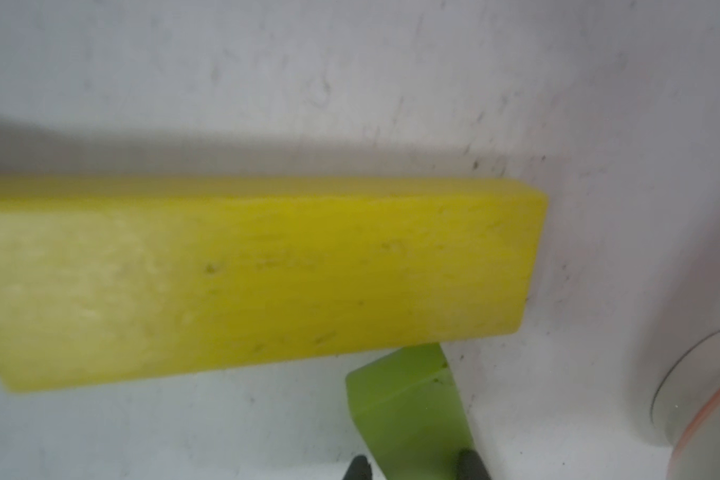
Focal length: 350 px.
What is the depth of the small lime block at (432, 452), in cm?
8.4
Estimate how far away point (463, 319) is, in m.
0.073
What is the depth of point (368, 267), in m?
0.063
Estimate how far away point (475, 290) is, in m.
0.071
